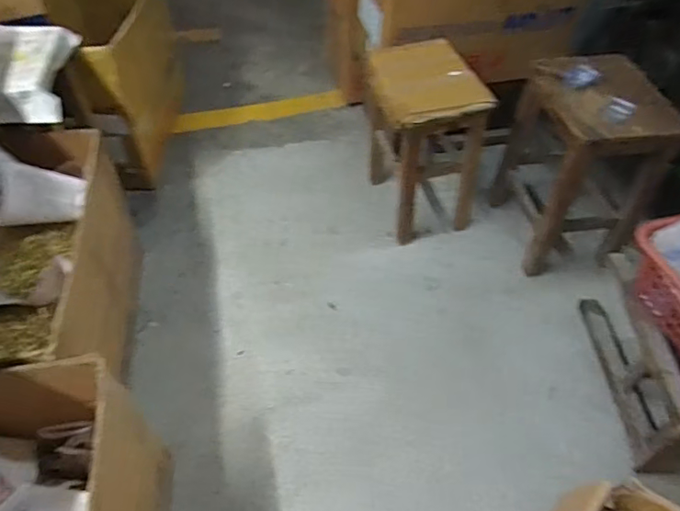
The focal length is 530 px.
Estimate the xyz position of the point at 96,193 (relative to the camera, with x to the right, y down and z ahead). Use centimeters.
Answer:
(-50.7, -12.9, 109.5)

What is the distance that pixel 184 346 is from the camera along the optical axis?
4.405ft

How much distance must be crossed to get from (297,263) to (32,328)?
2.299ft

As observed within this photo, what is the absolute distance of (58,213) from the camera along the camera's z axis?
109.0 centimetres

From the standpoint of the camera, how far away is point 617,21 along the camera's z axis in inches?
68.68

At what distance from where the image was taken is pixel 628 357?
4.106ft

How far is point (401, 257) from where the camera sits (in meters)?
1.523

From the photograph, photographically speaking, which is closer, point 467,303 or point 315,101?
point 467,303

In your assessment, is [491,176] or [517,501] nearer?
[517,501]

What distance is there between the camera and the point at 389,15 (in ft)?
4.747

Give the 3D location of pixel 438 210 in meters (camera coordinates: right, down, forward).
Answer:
(0.320, -0.144, 1.707)

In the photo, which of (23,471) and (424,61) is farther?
(424,61)

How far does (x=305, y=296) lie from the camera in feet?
4.750

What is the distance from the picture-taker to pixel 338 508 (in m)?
1.070

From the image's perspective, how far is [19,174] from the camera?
1.049 metres

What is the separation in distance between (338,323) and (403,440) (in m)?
0.350

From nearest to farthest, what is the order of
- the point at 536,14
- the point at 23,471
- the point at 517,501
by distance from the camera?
1. the point at 23,471
2. the point at 517,501
3. the point at 536,14

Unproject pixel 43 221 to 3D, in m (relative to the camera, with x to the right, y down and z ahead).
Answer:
(-0.606, -0.069, 1.079)

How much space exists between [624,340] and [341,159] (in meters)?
1.023

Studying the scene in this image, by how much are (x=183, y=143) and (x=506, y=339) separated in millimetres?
1242

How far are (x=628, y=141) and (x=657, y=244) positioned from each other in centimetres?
25.2

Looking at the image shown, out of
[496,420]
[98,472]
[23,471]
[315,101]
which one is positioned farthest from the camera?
[315,101]

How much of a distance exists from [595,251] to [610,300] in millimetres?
162
